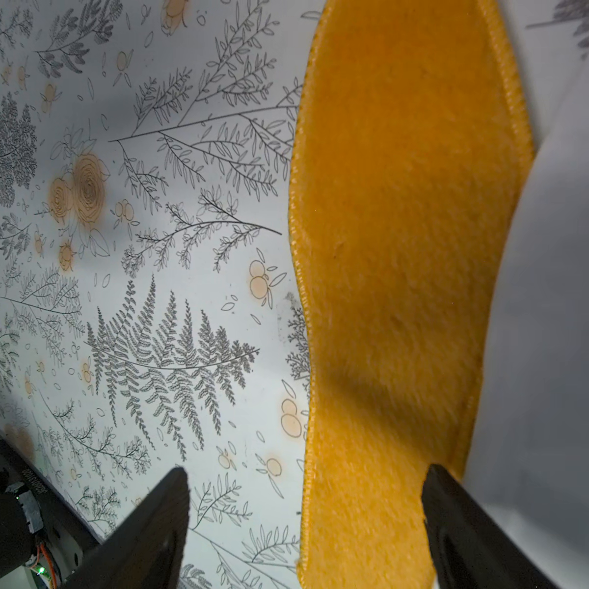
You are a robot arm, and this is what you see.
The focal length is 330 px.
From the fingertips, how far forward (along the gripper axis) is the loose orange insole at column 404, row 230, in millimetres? Approx. 45 mm.
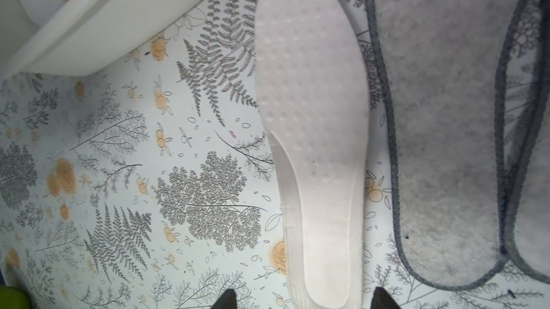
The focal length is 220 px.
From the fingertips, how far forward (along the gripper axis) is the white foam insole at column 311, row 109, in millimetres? Approx. 103 mm.
